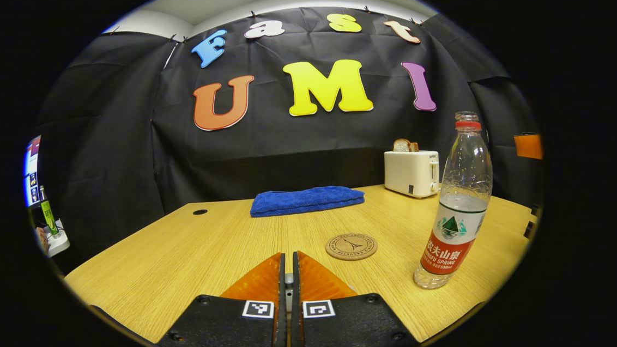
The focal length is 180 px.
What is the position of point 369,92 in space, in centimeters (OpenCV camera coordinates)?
(26.1, -38.4, 62.5)

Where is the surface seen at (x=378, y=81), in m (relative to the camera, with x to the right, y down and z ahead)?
(0.316, -0.454, 0.621)

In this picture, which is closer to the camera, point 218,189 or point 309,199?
point 309,199

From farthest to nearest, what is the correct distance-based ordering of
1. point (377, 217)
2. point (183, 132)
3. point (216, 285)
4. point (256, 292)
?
point (183, 132)
point (377, 217)
point (216, 285)
point (256, 292)

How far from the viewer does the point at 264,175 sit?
0.644 metres

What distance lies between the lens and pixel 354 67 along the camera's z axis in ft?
2.030

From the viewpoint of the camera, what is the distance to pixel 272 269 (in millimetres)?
109

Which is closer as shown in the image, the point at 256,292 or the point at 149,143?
the point at 256,292

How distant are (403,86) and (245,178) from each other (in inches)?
32.79

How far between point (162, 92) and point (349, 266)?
1.118 m

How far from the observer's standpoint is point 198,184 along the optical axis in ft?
2.126

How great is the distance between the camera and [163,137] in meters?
0.603

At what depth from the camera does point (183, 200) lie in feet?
2.127

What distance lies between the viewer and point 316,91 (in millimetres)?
630

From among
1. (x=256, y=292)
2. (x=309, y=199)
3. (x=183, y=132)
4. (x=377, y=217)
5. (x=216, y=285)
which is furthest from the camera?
(x=183, y=132)

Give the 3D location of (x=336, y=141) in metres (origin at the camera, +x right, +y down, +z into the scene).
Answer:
(0.104, -0.135, 0.639)

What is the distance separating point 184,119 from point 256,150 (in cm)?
41.8

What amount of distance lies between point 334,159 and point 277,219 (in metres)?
0.338

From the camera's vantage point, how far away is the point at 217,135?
0.630m

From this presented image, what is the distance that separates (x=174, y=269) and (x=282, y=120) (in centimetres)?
63.0

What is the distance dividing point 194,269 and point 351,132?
663 mm

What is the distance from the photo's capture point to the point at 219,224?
0.395 m
